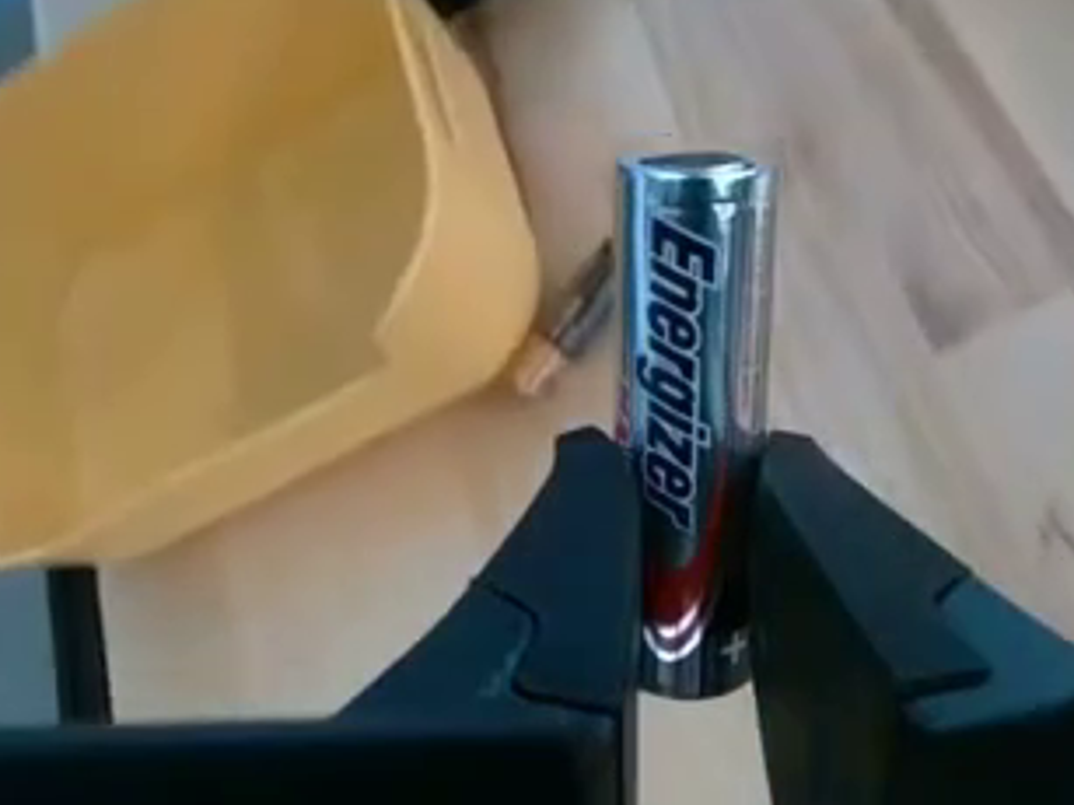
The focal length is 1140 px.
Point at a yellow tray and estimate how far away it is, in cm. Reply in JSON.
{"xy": [159, 327], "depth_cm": 39.7}
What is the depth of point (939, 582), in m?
0.074
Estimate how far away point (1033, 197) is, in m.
0.277
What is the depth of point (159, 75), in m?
0.359
